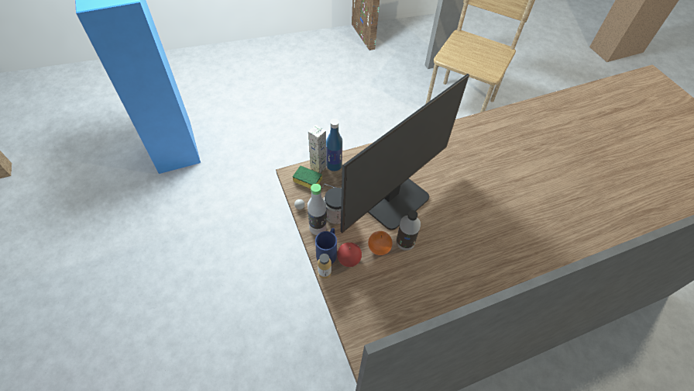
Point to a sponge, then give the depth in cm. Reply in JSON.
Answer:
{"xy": [307, 177], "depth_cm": 159.4}

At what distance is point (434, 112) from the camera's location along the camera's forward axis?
1342 mm

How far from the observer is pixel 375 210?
1544 millimetres

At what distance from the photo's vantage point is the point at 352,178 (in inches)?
47.46

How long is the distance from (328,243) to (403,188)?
0.367 m

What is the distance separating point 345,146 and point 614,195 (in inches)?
67.33

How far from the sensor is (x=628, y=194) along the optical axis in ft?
5.349

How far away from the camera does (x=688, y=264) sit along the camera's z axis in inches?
65.26

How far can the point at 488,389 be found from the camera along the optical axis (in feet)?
6.832

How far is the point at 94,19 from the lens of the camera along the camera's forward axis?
75.86 inches

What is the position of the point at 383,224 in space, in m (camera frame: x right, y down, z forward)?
(0.128, 0.101, 1.512)

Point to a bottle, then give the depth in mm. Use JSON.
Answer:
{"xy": [317, 211], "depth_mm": 1375}

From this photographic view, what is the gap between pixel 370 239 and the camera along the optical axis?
141.8 centimetres

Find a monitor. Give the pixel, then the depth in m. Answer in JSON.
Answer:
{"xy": [398, 163], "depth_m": 1.379}

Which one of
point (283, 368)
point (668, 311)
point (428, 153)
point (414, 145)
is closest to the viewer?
point (414, 145)

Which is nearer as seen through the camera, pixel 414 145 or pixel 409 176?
pixel 414 145

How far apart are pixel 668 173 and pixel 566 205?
18.87 inches

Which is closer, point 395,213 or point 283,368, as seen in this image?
point 395,213

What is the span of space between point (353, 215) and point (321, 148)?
309mm

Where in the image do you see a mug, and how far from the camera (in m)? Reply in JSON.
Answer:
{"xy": [326, 243], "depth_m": 1.437}

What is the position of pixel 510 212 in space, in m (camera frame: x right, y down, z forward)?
(0.587, 0.060, 1.568)
